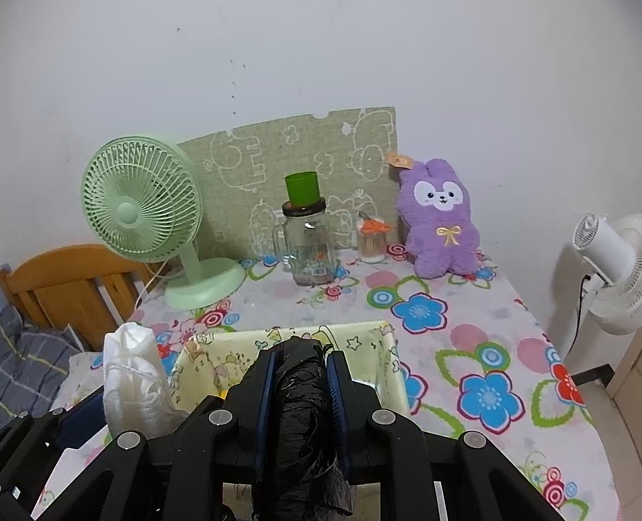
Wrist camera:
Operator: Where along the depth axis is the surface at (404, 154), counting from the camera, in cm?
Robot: Roughly 54.1 cm.
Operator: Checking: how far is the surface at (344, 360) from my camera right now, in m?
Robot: Roughly 0.108 m.
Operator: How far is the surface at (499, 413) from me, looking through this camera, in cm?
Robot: Roughly 24.0 cm.
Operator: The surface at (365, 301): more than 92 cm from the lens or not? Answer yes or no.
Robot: No.
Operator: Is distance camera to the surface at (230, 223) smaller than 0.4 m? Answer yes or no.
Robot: No.
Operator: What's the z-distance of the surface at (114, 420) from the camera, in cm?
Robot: Roughly 8.5 cm.
